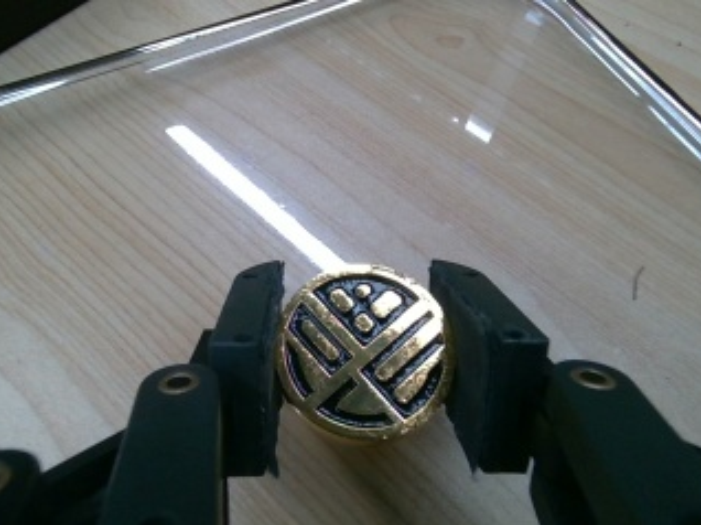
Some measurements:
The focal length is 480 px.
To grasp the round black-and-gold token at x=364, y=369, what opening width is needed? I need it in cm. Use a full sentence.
The width across the round black-and-gold token at x=364, y=369 works out to 2.6 cm.
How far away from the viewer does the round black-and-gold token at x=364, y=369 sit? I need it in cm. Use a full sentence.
From the viewpoint of this photo, the round black-and-gold token at x=364, y=369 is 7.1 cm away.
